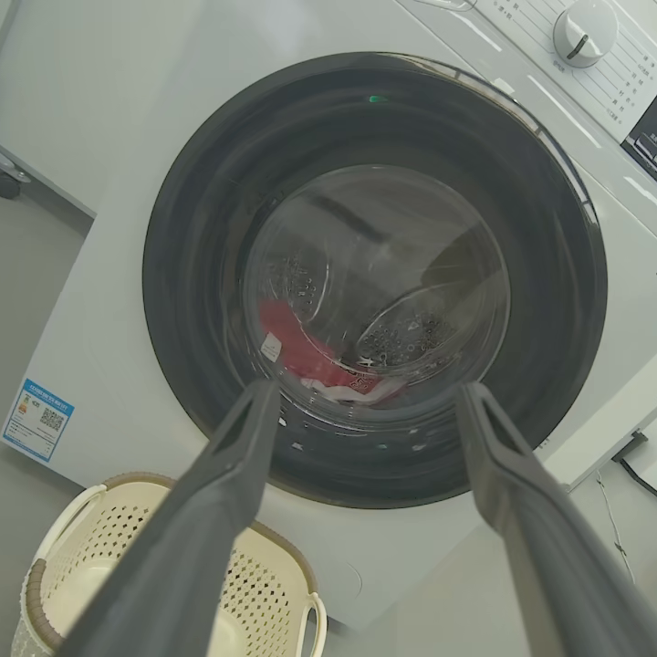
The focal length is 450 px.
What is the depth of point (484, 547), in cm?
104.3
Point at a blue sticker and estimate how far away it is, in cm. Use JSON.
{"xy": [36, 425], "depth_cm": 48.9}
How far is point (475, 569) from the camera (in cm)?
95.6
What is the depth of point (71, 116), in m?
0.83
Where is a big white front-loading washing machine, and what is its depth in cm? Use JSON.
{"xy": [425, 185], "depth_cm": 40.5}
